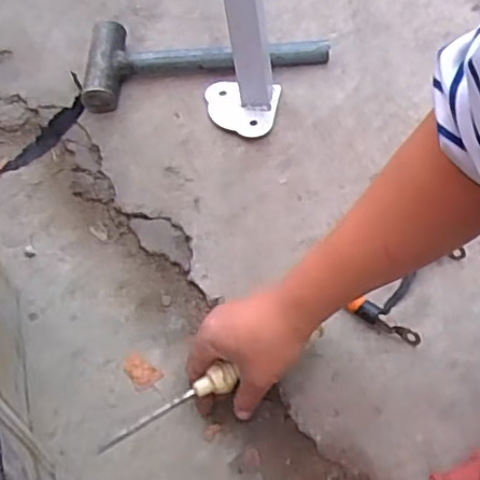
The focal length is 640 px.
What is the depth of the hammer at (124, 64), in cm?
78.5
